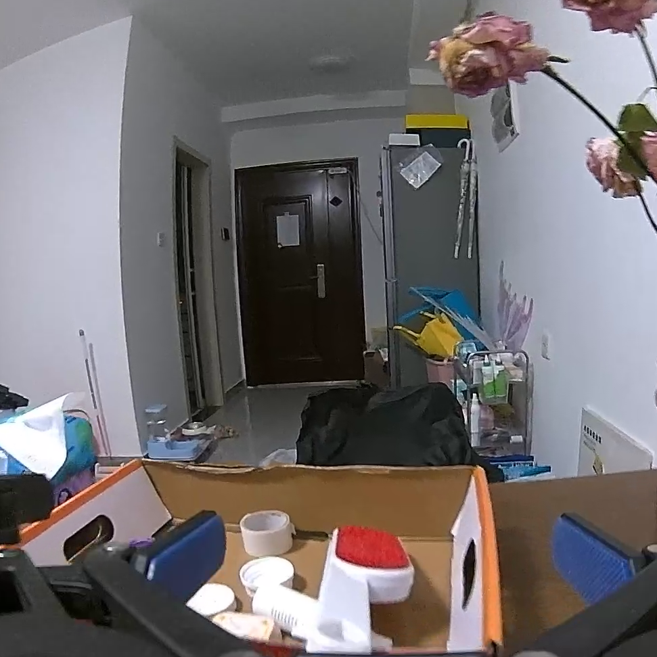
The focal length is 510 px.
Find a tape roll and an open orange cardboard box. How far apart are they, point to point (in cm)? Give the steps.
Tape roll: pixel (266, 530), depth ≈ 43.7 cm
Open orange cardboard box: pixel (488, 553), depth ≈ 27.6 cm
Offset in the image plane ≈ 17.1 cm
Depth offset = 43.7 - 27.6 = 16.1 cm
Straight-line distance = √(offset in the image plane² + depth offset²) = √(17.1² + 16.1²) = 23.5 cm
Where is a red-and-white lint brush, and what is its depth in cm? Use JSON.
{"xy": [363, 570], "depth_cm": 28.3}
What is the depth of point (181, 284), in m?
3.419
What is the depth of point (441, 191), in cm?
279.0
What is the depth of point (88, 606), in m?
0.075
